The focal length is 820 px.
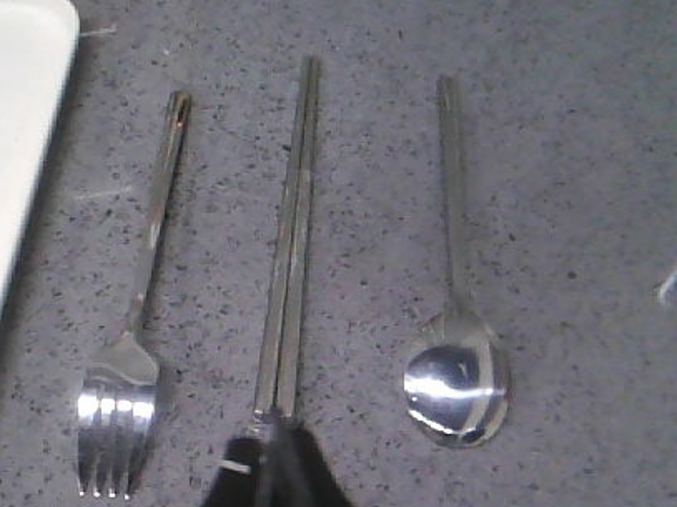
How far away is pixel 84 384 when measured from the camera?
27.0cm

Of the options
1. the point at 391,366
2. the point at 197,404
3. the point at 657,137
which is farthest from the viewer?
the point at 657,137

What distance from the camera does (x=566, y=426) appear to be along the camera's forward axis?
0.948ft

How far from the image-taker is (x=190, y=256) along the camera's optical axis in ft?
1.010

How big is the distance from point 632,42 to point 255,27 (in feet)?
0.609

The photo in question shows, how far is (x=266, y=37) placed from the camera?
389 mm

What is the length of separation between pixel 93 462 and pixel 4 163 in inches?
5.29

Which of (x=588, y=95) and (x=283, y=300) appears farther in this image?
(x=588, y=95)

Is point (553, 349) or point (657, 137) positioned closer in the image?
point (553, 349)

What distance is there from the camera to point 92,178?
323 millimetres

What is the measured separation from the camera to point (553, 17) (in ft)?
1.401

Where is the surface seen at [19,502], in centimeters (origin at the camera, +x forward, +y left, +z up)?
(24.4, 9.8, -7.7)

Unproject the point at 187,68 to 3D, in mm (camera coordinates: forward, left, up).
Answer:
(370, 69, 84)

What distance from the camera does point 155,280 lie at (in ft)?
0.982

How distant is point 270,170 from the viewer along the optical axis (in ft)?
1.115

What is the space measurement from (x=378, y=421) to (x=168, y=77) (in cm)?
18.4

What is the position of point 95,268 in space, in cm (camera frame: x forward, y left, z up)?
(29.8, 9.0, -0.6)

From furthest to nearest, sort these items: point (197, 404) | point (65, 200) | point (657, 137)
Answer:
point (657, 137) > point (65, 200) > point (197, 404)

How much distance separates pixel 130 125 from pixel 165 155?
2.5 centimetres

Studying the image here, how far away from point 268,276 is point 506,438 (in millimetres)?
102

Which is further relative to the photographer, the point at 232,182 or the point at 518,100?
the point at 518,100

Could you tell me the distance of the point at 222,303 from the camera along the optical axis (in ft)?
0.977

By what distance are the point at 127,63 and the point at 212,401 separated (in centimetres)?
17.2
